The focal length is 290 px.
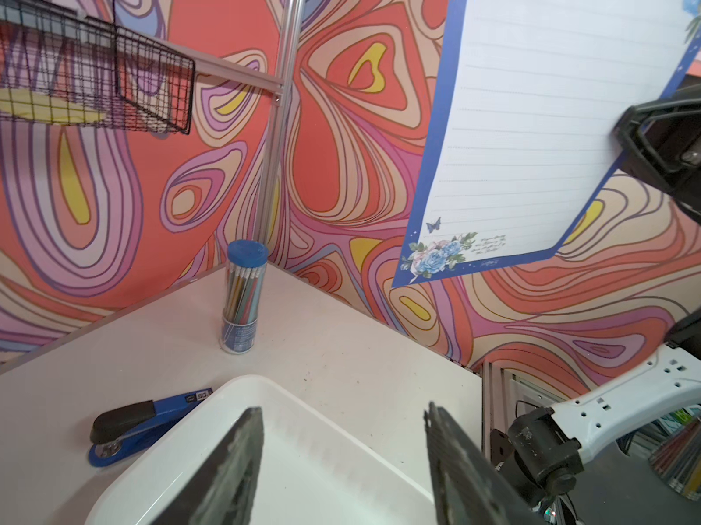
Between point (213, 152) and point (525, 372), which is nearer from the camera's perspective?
point (213, 152)

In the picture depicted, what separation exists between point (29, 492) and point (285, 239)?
0.679m

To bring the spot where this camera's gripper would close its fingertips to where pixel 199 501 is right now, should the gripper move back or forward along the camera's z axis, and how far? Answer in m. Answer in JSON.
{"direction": "back", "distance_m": 0.037}

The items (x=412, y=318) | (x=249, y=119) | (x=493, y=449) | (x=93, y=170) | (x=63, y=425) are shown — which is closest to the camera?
(x=63, y=425)

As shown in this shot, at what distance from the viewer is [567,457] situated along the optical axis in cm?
40.4

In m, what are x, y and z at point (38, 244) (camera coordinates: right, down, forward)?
(-0.482, -0.027, 0.437)

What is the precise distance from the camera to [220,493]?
0.212 feet

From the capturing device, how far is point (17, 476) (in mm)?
335

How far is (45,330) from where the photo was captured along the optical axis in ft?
1.600

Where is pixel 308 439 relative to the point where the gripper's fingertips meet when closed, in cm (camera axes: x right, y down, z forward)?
(-6.3, 20.6, 35.7)

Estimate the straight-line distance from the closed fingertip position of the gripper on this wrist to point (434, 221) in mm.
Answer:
144

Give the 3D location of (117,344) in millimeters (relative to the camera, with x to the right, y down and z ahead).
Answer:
(-414, 135, 511)

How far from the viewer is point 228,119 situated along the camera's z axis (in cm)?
66.5

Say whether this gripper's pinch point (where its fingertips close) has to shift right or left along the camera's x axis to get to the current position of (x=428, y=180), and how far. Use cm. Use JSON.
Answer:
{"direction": "right", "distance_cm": 5.0}

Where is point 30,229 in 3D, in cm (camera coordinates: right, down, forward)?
(-47.8, -4.6, 42.3)

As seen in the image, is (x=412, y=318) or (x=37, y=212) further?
(x=412, y=318)

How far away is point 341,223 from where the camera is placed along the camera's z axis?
0.815 metres

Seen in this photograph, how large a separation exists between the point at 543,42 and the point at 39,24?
50.7 cm

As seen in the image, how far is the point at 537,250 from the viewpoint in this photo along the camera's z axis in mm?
265

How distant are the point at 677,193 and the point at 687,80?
75 millimetres

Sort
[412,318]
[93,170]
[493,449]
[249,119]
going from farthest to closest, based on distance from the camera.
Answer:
[412,318] → [249,119] → [493,449] → [93,170]

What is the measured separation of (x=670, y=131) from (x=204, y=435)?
0.565 meters

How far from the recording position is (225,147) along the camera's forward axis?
691 mm

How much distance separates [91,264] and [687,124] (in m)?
0.780

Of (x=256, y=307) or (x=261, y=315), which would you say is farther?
(x=261, y=315)

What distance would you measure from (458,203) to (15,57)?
0.528m

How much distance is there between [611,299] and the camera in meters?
0.625
